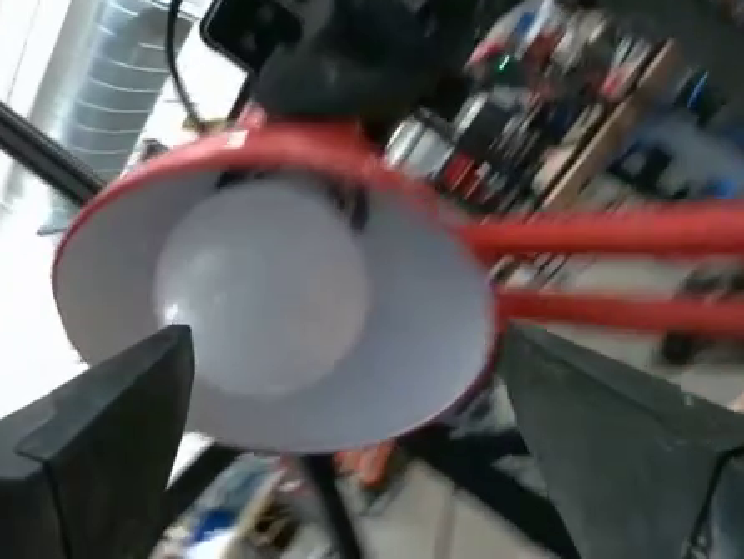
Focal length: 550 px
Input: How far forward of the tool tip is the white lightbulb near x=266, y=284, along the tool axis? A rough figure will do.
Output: 0.04 m
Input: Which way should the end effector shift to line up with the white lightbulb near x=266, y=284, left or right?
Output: left
